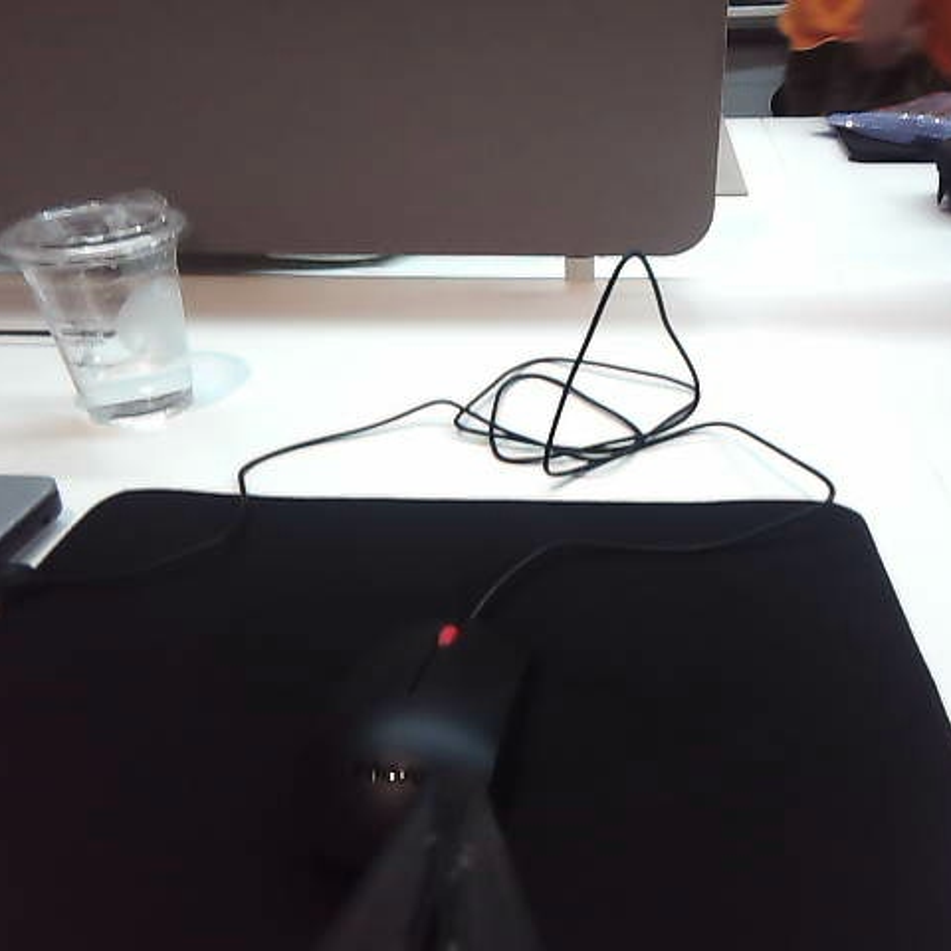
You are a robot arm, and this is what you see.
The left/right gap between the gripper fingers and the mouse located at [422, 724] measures 0.029 m left.
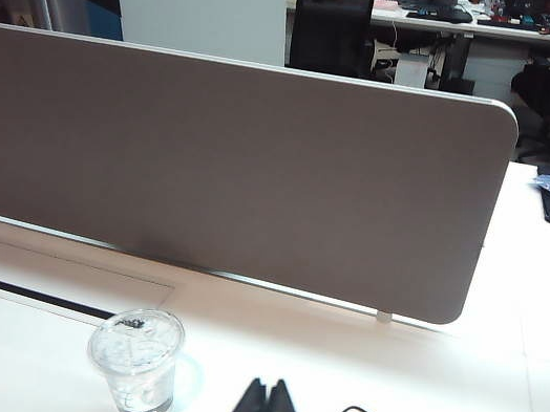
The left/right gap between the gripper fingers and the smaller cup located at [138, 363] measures 0.176 m left.
